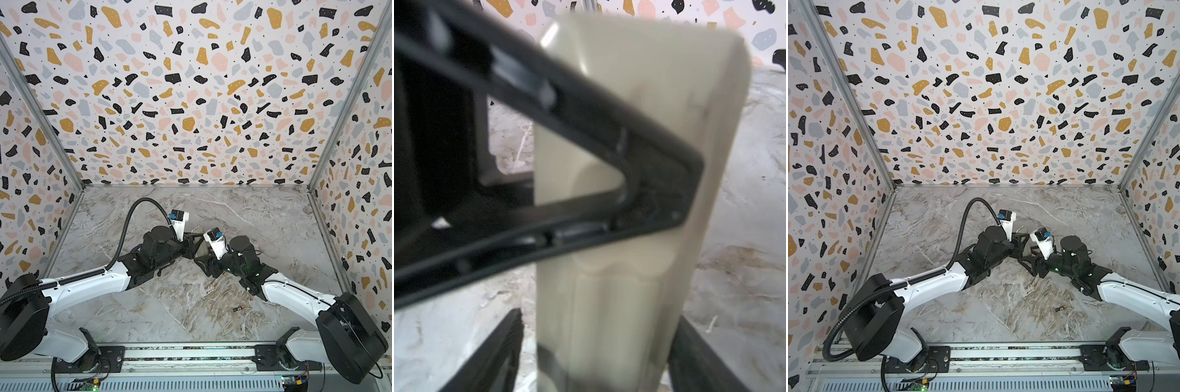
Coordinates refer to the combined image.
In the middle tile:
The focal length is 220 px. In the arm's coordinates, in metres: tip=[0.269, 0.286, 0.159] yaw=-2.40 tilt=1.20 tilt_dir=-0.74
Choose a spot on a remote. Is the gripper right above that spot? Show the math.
Remote: at (644, 85)
Going straight down, the gripper lands at: (628, 361)
Gap right in the picture ≈ 0.030 m
Gap up in the picture ≈ 0.018 m
Picture right, in the arm's axes = (cos(yaw), sin(yaw)) = (cos(-2.40), sin(-2.40)) = (-0.737, -0.675)
Picture up, in the arm's axes = (-sin(yaw), cos(yaw)) = (0.675, -0.737)
Move = gap right * picture right + gap up * picture up = 0.030 * (-0.737, -0.675) + 0.018 * (0.675, -0.737) = (-0.010, -0.034) m
Goal = tip + move = (0.269, 0.286) + (-0.010, -0.034) = (0.259, 0.252) m
Distance to move = sqrt((-0.010)^2 + (-0.034)^2) = 0.035 m
Lined up (within 0.02 m)? 0.035 >= 0.02, so no
